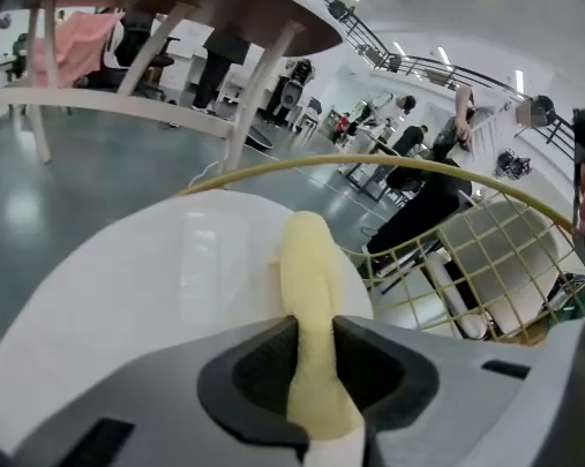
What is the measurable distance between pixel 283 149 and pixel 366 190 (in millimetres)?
1422

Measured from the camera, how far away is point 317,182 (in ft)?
6.06

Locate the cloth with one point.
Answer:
[307,271]

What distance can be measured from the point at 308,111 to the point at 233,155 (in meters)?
3.60

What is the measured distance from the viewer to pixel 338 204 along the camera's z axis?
1695mm

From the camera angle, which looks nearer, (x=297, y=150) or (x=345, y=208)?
(x=345, y=208)

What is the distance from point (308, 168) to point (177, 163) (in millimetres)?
1449

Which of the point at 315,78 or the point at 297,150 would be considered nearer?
the point at 297,150

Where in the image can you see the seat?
(120, 287)

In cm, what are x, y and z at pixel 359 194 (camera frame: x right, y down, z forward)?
(96.0, -57.3, 234.6)

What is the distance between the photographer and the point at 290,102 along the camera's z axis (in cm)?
246.3

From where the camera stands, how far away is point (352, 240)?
52.75 inches

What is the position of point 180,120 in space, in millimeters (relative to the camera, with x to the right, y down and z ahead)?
(-343, -333, 424)

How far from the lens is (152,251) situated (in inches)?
5.23

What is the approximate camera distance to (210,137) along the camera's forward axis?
1.37 meters

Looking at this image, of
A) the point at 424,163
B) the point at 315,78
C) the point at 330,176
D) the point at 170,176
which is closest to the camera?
the point at 424,163

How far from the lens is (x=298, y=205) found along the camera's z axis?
4.270ft

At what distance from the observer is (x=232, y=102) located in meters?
2.62

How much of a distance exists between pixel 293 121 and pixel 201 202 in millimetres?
3987
